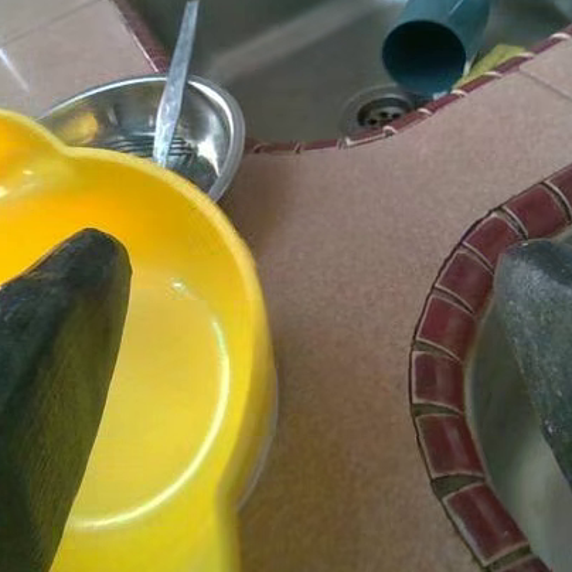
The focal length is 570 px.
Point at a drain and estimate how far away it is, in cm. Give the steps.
Position in the image: (378, 105)
Edges: (342, 119), (411, 96)
Apparent size = sqrt((411 - 342)^2 + (119 - 96)^2) = 73 px
Actual size: about 6.7 cm
Depth = focal length * actual size / apparent size = 570 * 6.7 / 73 = 52.3 cm
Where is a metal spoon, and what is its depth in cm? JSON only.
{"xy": [170, 104], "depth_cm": 27.3}
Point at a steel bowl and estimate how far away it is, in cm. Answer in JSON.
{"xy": [113, 115], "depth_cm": 28.9}
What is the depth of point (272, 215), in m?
0.235
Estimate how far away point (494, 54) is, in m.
0.489
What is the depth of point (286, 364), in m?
0.186
